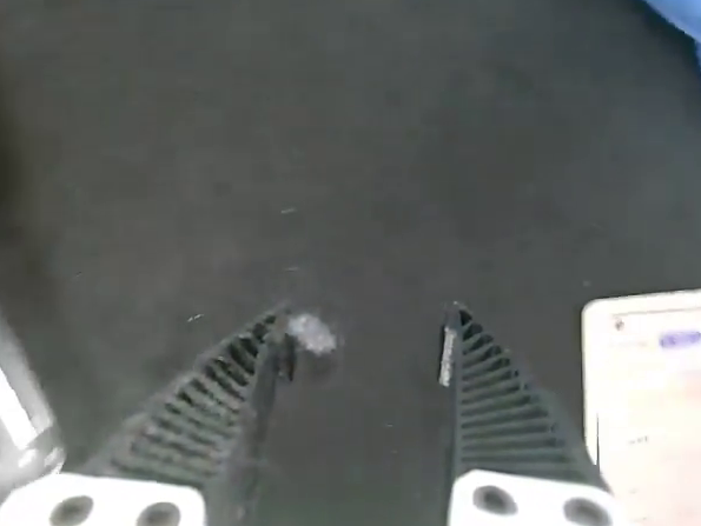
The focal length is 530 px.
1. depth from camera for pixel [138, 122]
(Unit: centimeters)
21.6
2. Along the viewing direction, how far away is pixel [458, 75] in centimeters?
23.6
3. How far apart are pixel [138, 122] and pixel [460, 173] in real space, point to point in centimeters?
13.9
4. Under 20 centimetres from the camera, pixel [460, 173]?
no
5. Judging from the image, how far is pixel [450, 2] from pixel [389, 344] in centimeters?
15.2
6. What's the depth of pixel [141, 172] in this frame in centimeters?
21.8
